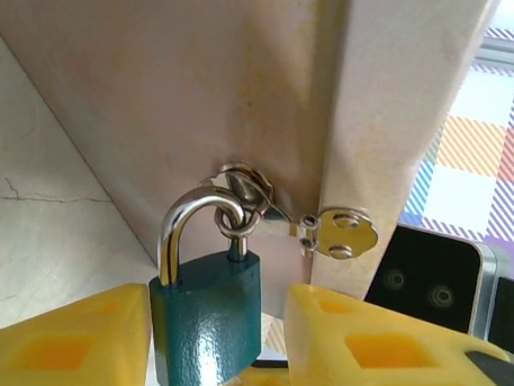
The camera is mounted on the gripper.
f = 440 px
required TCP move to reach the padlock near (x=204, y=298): Left: 3 millimetres, then up: 6 millimetres, then back: 3 millimetres.
